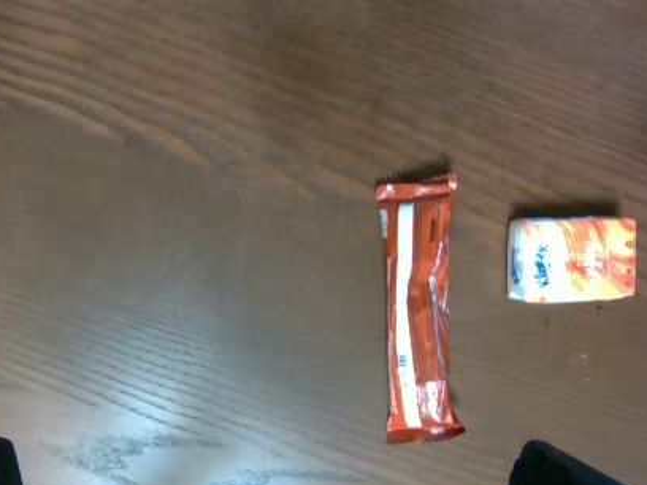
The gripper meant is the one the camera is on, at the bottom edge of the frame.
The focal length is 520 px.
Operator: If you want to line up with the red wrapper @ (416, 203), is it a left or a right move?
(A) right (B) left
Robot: A
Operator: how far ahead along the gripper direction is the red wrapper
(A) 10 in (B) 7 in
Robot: A
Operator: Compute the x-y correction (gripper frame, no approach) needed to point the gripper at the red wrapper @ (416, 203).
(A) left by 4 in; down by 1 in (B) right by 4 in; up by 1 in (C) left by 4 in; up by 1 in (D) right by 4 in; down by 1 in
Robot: D
